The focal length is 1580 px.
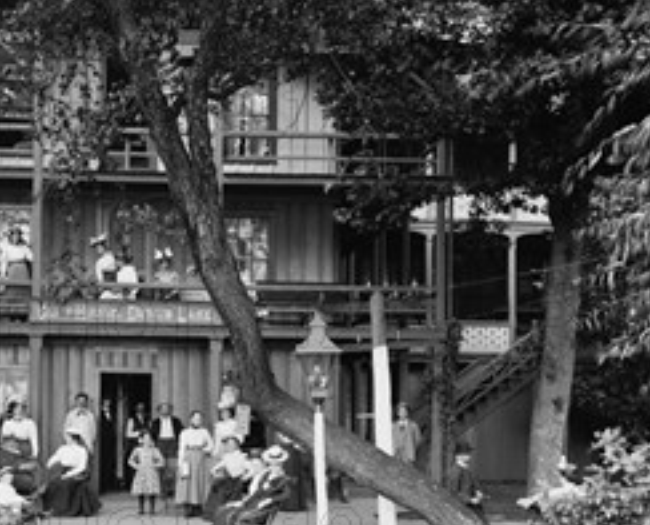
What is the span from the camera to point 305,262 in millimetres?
28063

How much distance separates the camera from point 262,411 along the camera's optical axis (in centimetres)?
1556

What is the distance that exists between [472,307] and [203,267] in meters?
22.2

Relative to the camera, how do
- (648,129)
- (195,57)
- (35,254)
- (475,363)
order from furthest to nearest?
(475,363), (35,254), (195,57), (648,129)

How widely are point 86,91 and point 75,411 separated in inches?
287

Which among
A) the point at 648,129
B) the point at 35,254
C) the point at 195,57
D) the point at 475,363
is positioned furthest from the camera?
the point at 475,363

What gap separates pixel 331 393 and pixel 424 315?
2485mm

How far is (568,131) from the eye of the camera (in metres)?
20.6

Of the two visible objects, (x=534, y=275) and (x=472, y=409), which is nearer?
(x=472, y=409)

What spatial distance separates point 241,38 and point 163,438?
32.2 feet

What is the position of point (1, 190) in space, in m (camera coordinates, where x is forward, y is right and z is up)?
(27.36, -5.64, 1.25)

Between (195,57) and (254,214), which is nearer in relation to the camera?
(195,57)

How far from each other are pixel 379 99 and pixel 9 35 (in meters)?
5.69

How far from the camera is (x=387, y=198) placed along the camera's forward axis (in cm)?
2329

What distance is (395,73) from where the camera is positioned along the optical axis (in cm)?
2055

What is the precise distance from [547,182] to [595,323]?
2474 mm

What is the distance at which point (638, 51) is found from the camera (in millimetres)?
10501

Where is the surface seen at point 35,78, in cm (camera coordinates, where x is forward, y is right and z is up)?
(1730, -318, 202)

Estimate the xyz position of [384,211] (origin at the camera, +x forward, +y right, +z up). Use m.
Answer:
(23.56, 0.89, 0.75)

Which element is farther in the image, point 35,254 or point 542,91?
point 35,254

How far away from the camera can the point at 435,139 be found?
21715 mm

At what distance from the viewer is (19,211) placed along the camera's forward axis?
27.5 meters

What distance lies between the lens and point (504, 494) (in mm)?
28286
